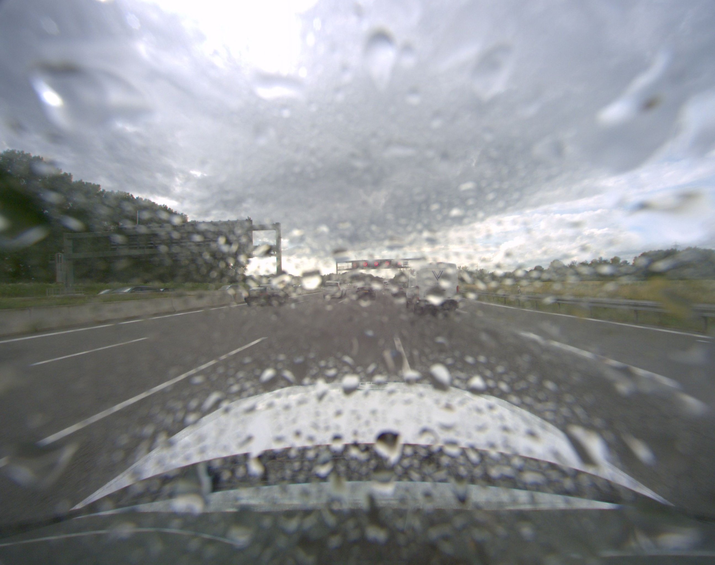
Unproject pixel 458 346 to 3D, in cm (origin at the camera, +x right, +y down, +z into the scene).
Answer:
(229, 156, 639)

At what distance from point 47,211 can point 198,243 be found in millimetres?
70381

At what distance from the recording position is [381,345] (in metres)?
6.66

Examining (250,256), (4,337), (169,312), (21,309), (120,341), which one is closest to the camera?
(120,341)

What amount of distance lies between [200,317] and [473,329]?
40.5ft

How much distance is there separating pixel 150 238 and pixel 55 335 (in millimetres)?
38003

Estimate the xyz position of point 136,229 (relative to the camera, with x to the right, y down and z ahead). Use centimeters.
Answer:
(-3305, -745, 3920)

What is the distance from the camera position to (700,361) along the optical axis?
5.02 metres

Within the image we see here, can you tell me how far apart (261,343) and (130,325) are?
691 centimetres

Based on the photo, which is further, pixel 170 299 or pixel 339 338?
pixel 170 299

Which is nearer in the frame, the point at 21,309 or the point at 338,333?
the point at 338,333

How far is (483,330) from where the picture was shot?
829 centimetres

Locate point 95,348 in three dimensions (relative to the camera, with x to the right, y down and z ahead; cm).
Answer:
(-660, 163, 662)

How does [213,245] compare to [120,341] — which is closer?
[120,341]

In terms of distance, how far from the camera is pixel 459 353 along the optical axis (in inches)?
227

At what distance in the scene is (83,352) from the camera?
6266 mm

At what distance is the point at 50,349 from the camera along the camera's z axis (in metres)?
6.49

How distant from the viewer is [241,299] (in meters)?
16.7

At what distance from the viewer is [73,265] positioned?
3951 cm

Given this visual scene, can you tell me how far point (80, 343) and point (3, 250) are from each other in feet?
238

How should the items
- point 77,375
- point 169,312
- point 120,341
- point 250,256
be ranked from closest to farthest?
point 77,375
point 120,341
point 169,312
point 250,256

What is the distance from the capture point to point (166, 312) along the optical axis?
47.6 feet

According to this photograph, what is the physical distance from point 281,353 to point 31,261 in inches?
4632
